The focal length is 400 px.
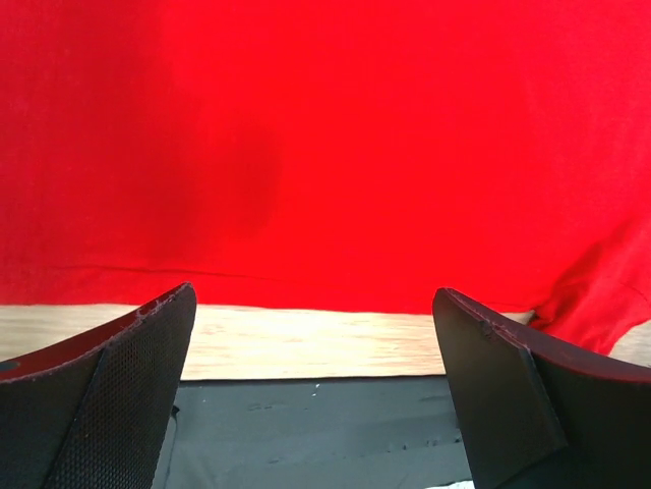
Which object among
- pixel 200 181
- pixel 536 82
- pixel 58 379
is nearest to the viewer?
pixel 58 379

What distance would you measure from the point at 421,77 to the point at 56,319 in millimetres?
222

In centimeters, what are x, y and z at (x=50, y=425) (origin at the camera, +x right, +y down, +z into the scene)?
(-4.8, 3.1, 6.9)

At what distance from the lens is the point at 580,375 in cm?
7.0

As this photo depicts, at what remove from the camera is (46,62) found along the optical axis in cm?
15.4

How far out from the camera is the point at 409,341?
28.1cm

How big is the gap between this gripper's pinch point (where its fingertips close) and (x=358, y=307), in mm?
109

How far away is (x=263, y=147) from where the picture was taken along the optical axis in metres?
0.198

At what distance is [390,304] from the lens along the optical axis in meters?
0.263

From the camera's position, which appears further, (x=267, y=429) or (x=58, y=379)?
(x=267, y=429)

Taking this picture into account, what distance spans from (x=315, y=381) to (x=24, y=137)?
7.88 inches

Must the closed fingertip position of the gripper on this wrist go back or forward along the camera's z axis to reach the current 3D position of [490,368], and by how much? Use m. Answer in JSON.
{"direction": "back", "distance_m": 0.046}

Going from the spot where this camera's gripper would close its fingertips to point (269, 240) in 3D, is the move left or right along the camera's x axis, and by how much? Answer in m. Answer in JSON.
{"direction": "left", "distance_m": 0.027}

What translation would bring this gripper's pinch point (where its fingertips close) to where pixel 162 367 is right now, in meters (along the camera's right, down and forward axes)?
(-0.046, 0.018, -0.031)

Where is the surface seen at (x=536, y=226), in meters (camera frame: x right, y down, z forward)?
(0.157, -0.015, 0.297)

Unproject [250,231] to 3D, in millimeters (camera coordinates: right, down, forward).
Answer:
(-40, -8, 209)

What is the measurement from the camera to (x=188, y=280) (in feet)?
0.669

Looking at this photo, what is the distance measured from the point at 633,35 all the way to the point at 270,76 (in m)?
0.263

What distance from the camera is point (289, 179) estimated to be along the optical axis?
209mm

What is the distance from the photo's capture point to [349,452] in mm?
286

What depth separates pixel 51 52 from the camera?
154 mm

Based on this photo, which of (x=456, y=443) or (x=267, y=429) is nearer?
(x=267, y=429)

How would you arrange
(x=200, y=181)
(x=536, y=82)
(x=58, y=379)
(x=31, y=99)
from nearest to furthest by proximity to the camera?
(x=58, y=379) → (x=31, y=99) → (x=200, y=181) → (x=536, y=82)

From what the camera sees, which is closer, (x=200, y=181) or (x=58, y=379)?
(x=58, y=379)

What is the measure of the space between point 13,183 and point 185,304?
0.305 feet

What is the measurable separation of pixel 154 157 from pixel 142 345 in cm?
10.4

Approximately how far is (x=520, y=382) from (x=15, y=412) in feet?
0.314
